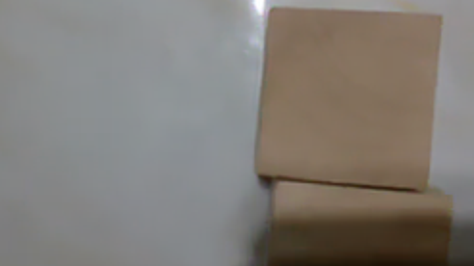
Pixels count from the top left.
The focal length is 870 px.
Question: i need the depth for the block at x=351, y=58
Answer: 24.3 cm.

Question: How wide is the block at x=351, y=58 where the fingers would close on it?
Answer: 4.7 cm.

